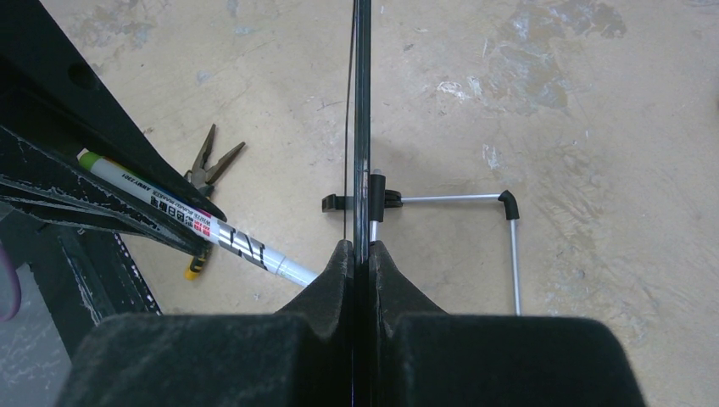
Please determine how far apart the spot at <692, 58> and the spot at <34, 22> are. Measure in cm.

44 cm

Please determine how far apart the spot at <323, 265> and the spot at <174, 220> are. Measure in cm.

21 cm

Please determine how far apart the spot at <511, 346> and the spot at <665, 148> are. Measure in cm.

37 cm

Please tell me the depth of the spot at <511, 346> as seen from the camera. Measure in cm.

3 cm

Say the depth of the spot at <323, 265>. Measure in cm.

35 cm

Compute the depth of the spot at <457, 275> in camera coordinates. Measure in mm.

325 mm

